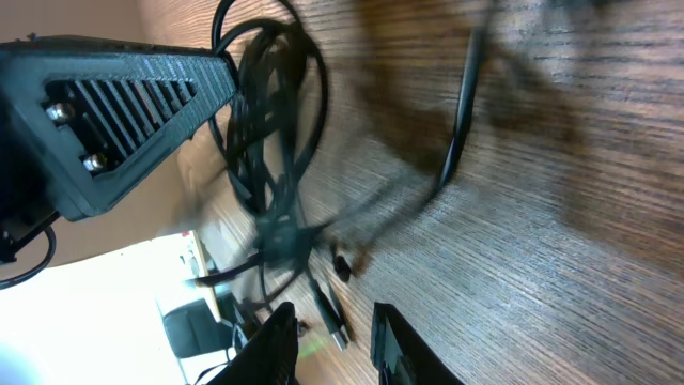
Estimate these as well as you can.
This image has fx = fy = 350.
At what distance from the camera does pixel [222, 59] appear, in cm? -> approx. 13.3 cm
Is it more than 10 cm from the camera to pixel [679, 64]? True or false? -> false
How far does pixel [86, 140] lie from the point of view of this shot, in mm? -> approx. 129 mm
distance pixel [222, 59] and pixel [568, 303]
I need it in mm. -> approx. 141 mm
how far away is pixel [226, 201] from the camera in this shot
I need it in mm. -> approx. 456 mm
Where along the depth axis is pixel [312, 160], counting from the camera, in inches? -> approx. 8.0 in
